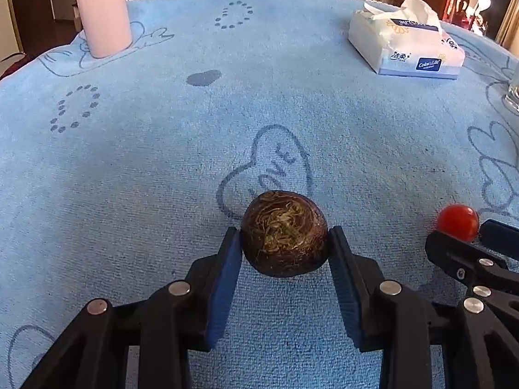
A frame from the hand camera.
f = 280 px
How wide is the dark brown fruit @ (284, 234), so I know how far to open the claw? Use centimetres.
3.6 centimetres
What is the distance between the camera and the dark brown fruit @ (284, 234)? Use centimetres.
10.9 centimetres
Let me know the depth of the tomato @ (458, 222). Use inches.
5.5 inches
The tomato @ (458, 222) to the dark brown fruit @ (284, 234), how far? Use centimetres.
10.6 centimetres
